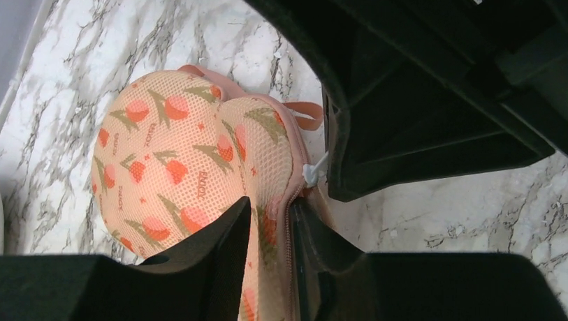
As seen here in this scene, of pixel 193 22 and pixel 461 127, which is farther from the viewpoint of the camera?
pixel 193 22

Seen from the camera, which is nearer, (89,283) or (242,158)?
(89,283)

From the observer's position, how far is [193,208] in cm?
23.6

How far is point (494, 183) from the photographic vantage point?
0.21 meters

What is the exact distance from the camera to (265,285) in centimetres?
13.4

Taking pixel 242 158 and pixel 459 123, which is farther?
pixel 242 158

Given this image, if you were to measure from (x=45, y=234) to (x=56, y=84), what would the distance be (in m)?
0.20

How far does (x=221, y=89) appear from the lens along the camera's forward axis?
0.822 ft

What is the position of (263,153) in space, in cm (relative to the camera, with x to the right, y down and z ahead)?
(-1.0, -0.4, 15.2)

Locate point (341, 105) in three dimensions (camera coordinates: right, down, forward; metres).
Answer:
(0.013, -0.013, 0.069)

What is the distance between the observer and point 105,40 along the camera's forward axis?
1.286ft

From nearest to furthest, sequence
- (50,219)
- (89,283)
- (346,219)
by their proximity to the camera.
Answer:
1. (89,283)
2. (346,219)
3. (50,219)

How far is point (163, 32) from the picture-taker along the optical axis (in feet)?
1.17

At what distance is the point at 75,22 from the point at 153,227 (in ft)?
1.15

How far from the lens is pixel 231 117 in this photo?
0.19m

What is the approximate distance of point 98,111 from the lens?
377mm

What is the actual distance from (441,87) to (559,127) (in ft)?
0.09

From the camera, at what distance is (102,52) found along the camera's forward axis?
1.282 ft

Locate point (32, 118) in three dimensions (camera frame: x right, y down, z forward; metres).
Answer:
(-0.356, -0.059, 0.425)

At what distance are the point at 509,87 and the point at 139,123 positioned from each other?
10.83 inches

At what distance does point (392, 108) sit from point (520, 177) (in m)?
0.18

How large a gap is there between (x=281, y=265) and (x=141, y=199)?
6.95 inches

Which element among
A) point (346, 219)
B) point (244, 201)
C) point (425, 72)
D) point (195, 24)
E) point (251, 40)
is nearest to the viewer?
point (425, 72)
